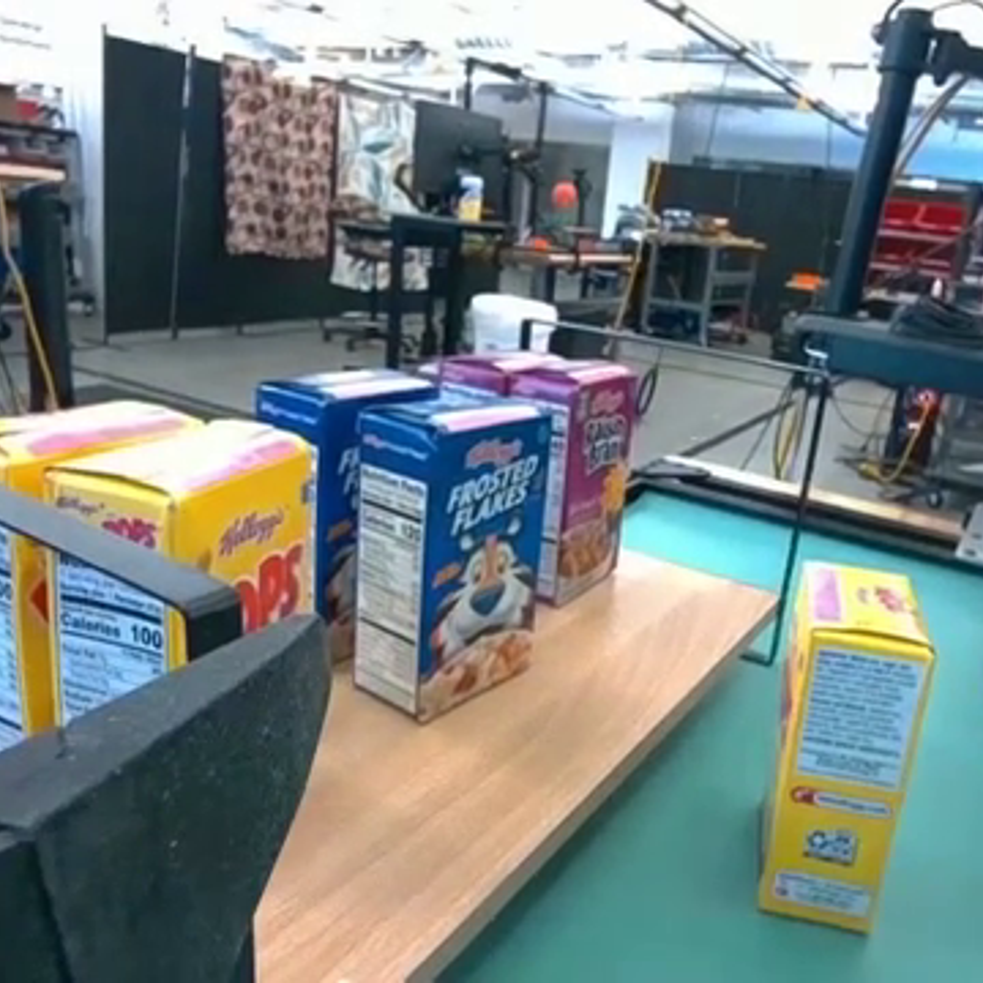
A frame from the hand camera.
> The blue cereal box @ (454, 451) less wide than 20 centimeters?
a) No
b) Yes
b) Yes
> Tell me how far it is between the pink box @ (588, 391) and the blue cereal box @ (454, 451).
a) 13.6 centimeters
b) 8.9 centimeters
a) 13.6 centimeters
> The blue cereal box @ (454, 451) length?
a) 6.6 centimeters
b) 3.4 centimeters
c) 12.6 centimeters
c) 12.6 centimeters
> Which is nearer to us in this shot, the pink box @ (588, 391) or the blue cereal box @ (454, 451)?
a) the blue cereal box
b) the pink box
a) the blue cereal box
